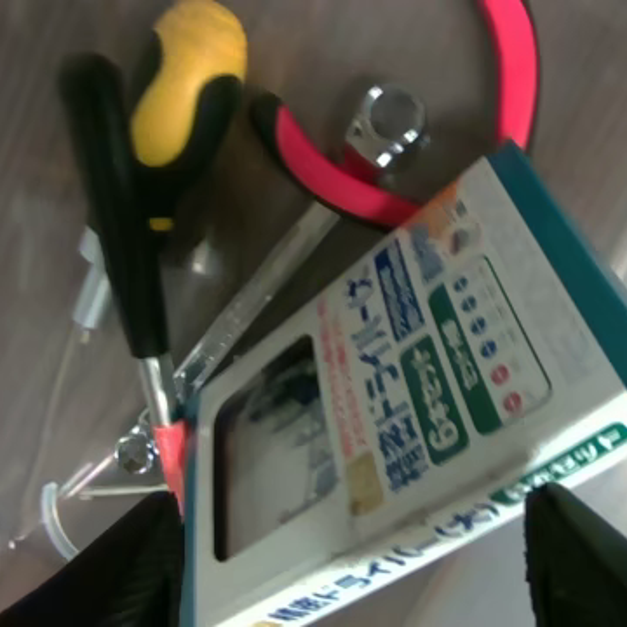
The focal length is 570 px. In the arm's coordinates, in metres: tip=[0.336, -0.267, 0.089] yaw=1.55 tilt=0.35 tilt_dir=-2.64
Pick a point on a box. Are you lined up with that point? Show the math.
Box: pixel (471, 375)
Where the gripper would land: (392, 456)
Gap right in the image ≈ 0.016 m
Gap up in the image ≈ 0.018 m
Image right, in the arm's axes = (cos(yaw), sin(yaw)) = (cos(1.55), sin(1.55)) = (0.021, 1.000)
Image up, in the arm's axes = (-sin(yaw), cos(yaw)) = (-1.000, 0.021)
Move = gap right × image right + gap up × image up = 0.016 × (0.021, 1.000) + 0.018 × (-1.000, 0.021) = (-0.018, 0.016) m
Goal = tip + move = (0.336, -0.267) + (-0.018, 0.016) = (0.318, -0.251) m
Distance to move = √((-0.018)² + 0.016²) = 0.024 m
Lined up (within 0.02 m)? 0.024 ≥ 0.02, so no
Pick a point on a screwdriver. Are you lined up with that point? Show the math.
Screwdriver: pixel (141, 157)
Where the gripper would land: (392, 456)
Gap right in the image ≈ -0.078 m
Gap up in the image ≈ 0.067 m
Image right, in the arm's axes = (cos(yaw), sin(yaw)) = (cos(1.55), sin(1.55)) = (0.021, 1.000)
Image up, in the arm's axes = (-sin(yaw), cos(yaw)) = (-1.000, 0.021)
Move = gap right × image right + gap up × image up = -0.078 × (0.021, 1.000) + 0.067 × (-1.000, 0.021) = (-0.069, -0.077) m
Goal = tip + move = (0.336, -0.267) + (-0.069, -0.077) = (0.267, -0.344) m
Distance to move = √((-0.069)² + (-0.077)²) = 0.103 m
Lined up (within 0.02 m)? 0.103 ≥ 0.02, so no
